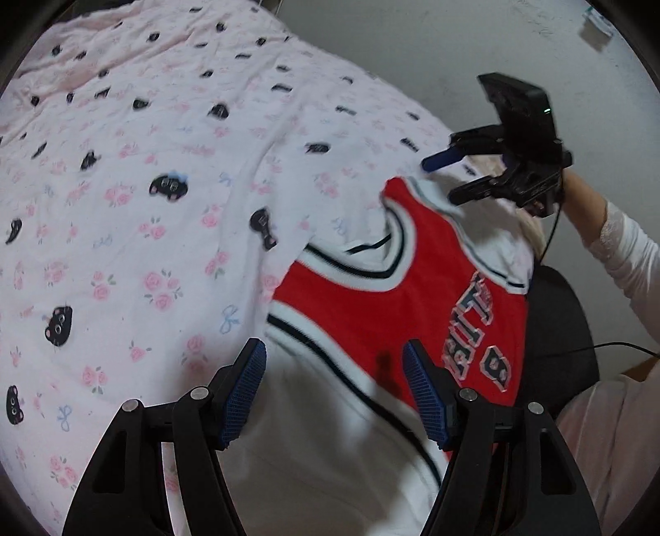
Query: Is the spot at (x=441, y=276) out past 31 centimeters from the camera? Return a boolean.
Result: False
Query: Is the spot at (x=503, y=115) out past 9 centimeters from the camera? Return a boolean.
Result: True
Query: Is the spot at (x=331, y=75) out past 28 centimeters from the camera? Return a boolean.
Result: True
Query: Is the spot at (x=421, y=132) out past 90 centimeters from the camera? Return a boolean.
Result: False
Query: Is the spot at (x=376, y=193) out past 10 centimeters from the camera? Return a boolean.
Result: True
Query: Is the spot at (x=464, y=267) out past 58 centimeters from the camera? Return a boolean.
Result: False
